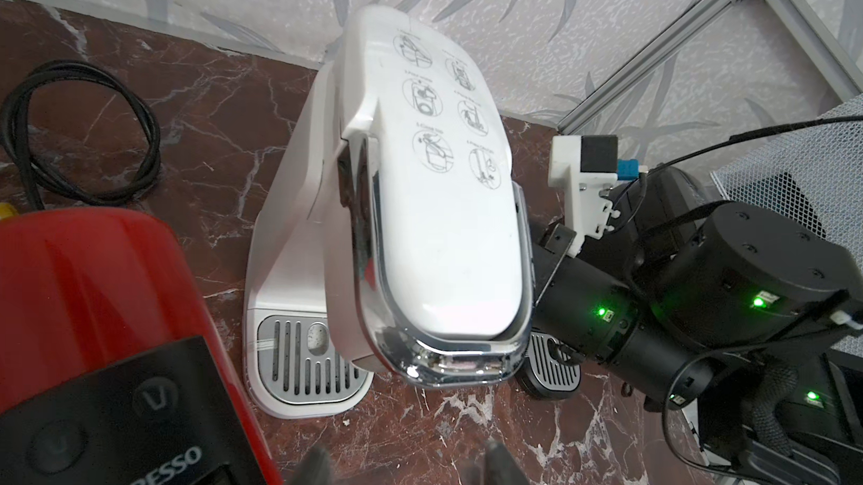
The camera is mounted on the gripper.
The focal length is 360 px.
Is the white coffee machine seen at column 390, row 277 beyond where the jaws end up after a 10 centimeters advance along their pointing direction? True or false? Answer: false
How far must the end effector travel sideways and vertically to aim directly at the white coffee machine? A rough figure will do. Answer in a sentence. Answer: The end effector points straight at the white coffee machine after shifting 1 centimeter left and 2 centimeters up.
